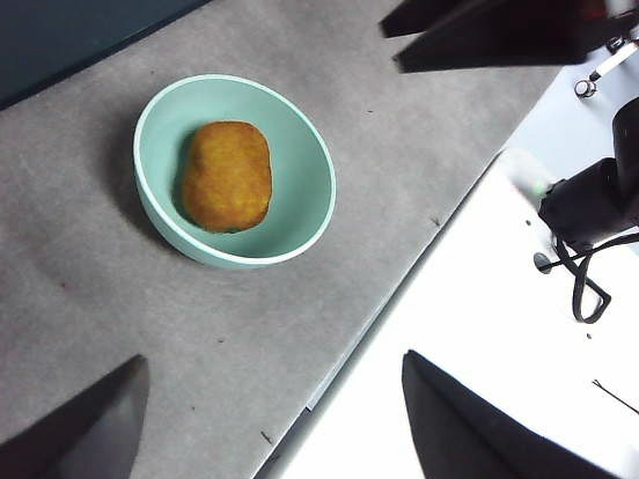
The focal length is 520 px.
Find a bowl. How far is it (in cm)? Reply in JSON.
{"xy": [155, 135], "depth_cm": 30.6}
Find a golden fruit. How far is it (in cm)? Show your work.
Location: (228, 176)
Edge pixels: (226, 122), (226, 231)
Apparent size = 231 - 122 = 109 px
Physical size ~ 6.8 cm
Distance = focal length * physical size / apparent size = 520 * 6.8 / 109 = 32.4 cm
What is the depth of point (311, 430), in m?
0.313
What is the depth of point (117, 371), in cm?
11.1
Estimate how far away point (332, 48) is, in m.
0.450
